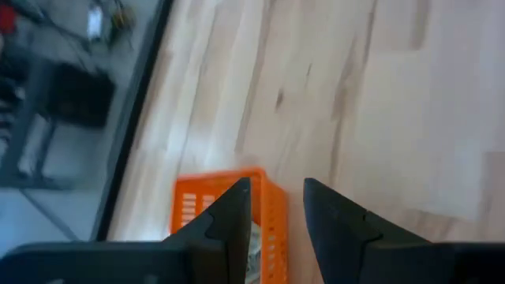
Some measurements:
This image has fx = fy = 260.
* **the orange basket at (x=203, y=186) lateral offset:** left by 6 cm
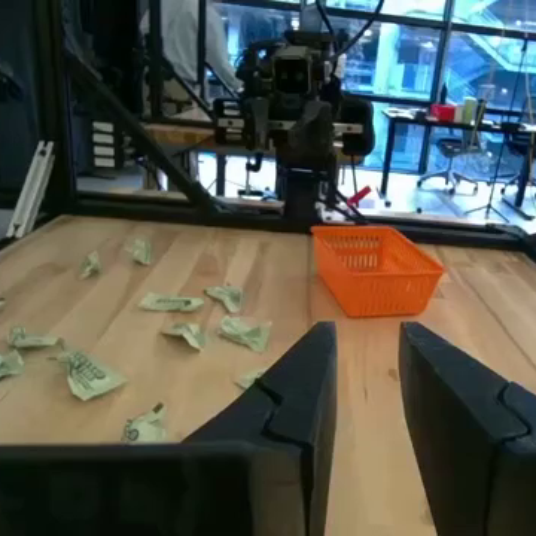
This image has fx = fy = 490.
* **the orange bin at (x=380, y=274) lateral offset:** right by 4 cm
